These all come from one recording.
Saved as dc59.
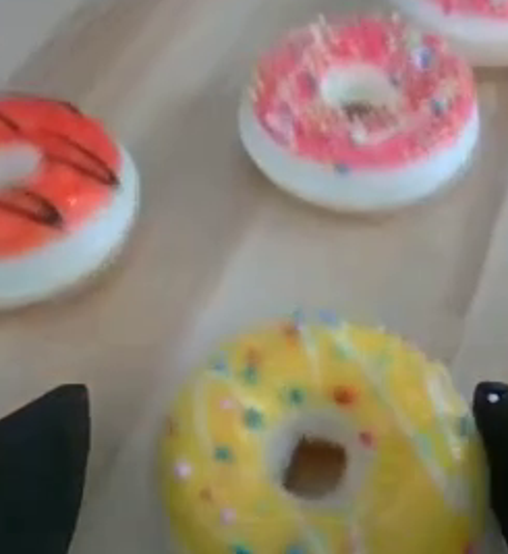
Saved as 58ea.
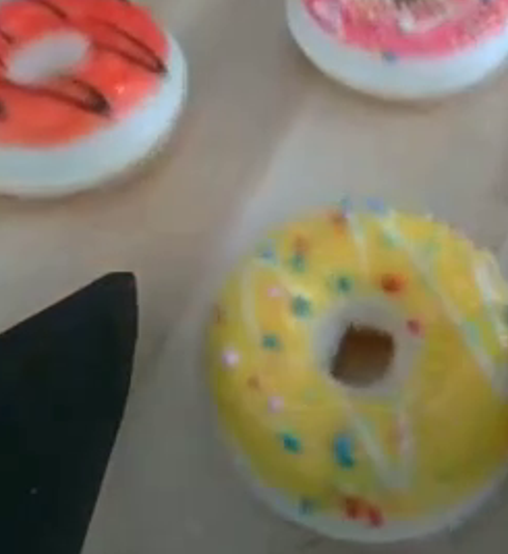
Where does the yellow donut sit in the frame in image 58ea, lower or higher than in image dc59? higher
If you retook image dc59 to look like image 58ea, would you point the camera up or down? down
